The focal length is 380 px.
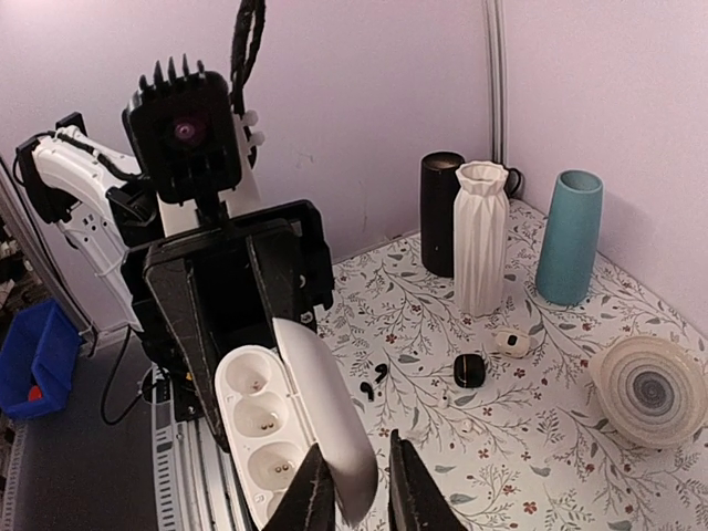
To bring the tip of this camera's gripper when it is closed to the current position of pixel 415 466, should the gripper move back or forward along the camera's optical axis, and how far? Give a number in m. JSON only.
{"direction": "back", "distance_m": 0.017}

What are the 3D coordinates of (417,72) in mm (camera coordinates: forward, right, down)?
(679, 123, -379)

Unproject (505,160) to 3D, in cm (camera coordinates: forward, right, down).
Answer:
(84.5, 36.2, -24.8)

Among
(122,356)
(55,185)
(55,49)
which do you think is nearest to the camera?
(55,185)

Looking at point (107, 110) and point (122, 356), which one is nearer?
point (107, 110)

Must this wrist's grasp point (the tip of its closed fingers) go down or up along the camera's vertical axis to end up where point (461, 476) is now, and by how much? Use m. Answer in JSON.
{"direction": "down", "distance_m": 0.204}

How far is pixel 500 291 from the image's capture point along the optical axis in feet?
1.87

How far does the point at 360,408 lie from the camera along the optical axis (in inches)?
19.58

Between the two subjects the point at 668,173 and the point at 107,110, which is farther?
the point at 107,110

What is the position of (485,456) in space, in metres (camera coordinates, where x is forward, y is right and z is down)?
(0.408, 0.161, 0.239)

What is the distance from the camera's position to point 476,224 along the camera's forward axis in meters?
0.48

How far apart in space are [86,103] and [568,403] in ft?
2.87

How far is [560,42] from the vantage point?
0.54 metres

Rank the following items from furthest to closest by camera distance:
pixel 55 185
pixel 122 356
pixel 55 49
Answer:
pixel 122 356 → pixel 55 49 → pixel 55 185

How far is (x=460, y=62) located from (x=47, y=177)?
754mm

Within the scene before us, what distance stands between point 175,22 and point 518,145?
29.07 inches

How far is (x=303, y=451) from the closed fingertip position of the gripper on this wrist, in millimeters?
16

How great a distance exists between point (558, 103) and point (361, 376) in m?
0.62

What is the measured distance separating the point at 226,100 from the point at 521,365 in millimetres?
523

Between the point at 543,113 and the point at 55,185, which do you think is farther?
the point at 543,113

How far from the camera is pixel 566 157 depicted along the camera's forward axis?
0.65 m

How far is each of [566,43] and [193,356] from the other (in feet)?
2.40

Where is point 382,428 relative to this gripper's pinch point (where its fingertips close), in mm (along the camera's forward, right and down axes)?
(373, 34, 166)

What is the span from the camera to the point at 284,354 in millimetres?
109

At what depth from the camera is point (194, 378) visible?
4.63 inches

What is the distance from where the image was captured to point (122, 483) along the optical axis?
0.43 meters

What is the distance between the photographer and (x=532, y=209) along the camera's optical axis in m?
0.80
